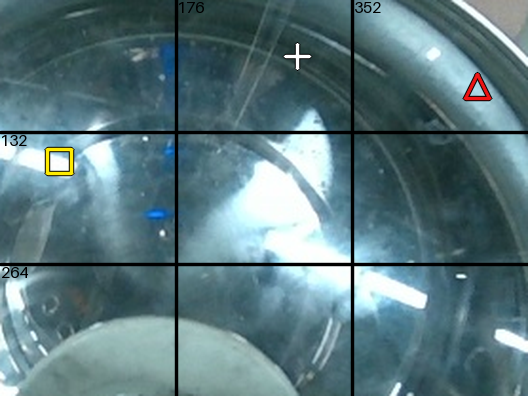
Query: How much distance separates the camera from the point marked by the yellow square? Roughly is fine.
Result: 20 centimetres.
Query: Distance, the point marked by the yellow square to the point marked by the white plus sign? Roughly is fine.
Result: 7 centimetres.
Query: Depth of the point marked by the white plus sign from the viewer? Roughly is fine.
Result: 19 centimetres.
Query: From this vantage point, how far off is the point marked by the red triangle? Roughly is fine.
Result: 18 centimetres.
